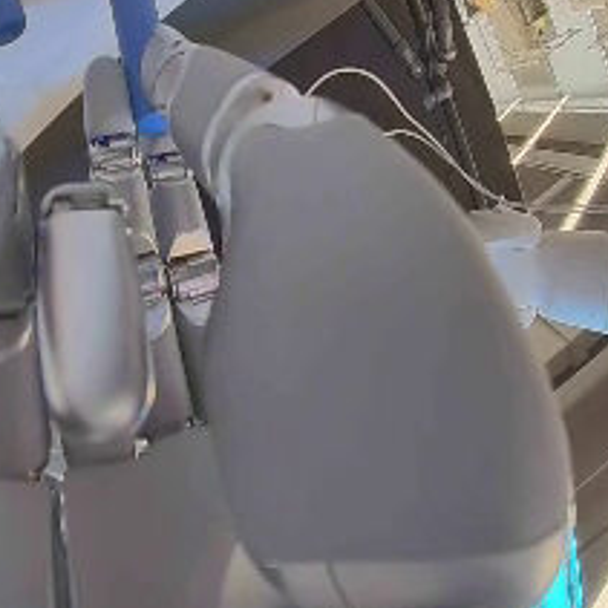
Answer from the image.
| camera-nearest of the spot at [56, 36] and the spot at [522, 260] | spot at [56, 36] |
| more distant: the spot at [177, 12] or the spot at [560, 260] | spot at [560, 260] |
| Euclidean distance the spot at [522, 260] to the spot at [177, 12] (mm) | 405 |
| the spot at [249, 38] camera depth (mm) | 356 |
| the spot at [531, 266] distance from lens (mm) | 405 |
